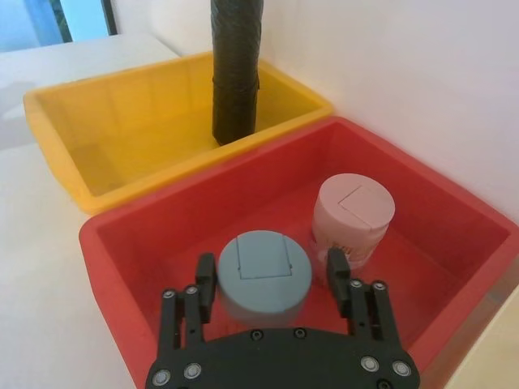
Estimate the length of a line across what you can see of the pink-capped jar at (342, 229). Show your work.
Physical size ≈ 4.3 cm
Edge pixels: (313, 221), (380, 240)
Size in the image = √((380 − 313)² + (240 − 221)²) = 70 px
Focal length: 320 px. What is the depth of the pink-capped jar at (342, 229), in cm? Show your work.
Depth = focal length × physical size / size in the image = 320 × 4.3 / 70 = 19.7 cm
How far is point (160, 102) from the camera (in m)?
0.363
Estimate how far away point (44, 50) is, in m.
0.498
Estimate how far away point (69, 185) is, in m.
0.215
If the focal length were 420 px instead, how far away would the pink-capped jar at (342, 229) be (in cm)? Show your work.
Depth = focal length × physical size / size in the image = 420 × 4.3 / 70 = 25.8 cm
